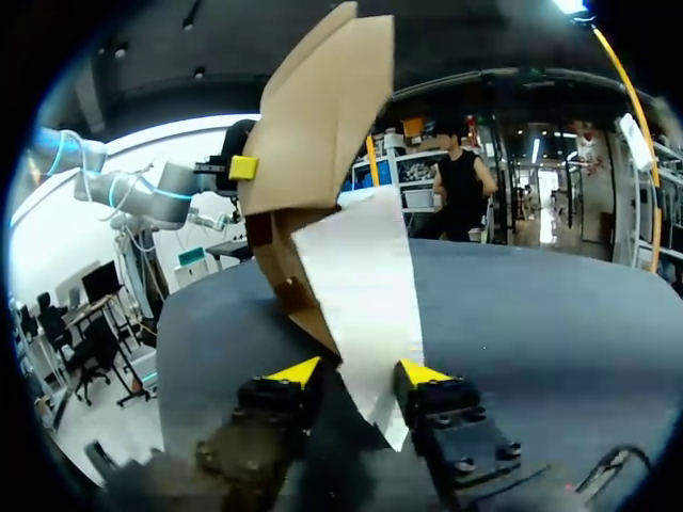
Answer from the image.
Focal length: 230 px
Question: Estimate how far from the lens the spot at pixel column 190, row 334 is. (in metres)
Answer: Close to 0.274m.

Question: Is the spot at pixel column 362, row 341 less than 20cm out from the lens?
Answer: yes

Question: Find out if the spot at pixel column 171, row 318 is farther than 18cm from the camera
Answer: yes

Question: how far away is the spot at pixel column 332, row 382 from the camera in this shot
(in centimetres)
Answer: The spot at pixel column 332, row 382 sits about 17.3cm away.

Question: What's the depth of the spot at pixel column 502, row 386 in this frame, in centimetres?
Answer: 12.9cm or so.

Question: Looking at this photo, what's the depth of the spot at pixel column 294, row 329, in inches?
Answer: Maybe 10.5in.

